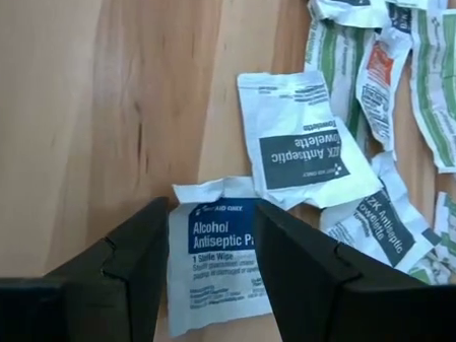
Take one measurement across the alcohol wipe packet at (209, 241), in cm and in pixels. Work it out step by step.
Actual span ≈ 4.5 cm
Opposite edges: (202, 185), (220, 322)
Span in the image = √((220 - 202)² + (322 - 185)²) = 138 px
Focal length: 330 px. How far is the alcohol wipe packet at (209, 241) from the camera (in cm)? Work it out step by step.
Depth = focal length · actual span / span in the image = 330 · 4.5 / 138 = 10.8 cm
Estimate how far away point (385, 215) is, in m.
0.141
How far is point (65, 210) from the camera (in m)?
0.094
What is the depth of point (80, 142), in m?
0.097
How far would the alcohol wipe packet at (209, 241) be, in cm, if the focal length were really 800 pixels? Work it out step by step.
Depth = focal length · actual span / span in the image = 800 · 4.5 / 138 = 26.1 cm
